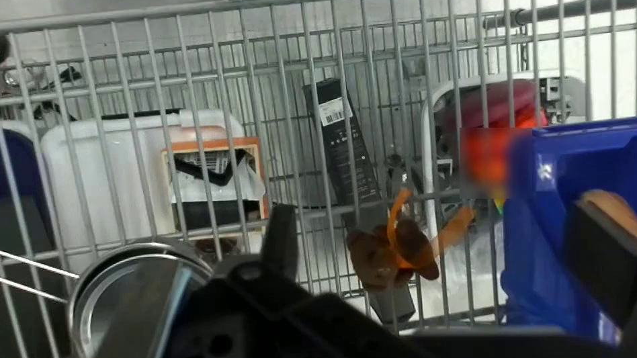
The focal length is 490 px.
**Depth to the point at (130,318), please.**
4.0 inches.

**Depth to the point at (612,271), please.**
5.2 inches.

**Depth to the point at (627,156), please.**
11.7 inches.

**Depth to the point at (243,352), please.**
4.6 inches.

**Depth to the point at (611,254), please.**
5.2 inches.

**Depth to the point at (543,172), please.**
11.1 inches.

